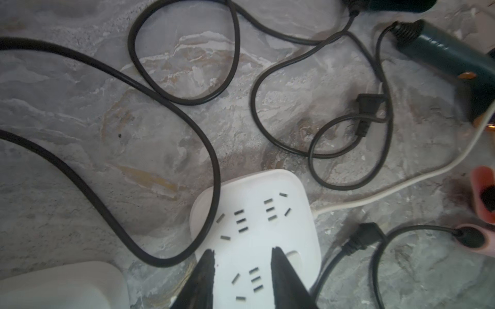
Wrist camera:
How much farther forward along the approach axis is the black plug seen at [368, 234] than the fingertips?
about 59 millimetres
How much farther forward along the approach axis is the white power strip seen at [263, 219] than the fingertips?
about 37 millimetres
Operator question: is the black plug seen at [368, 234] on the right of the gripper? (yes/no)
yes
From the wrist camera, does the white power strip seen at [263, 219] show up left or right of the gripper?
right
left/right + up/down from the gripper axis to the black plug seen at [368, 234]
right 125 millimetres / down 53 millimetres
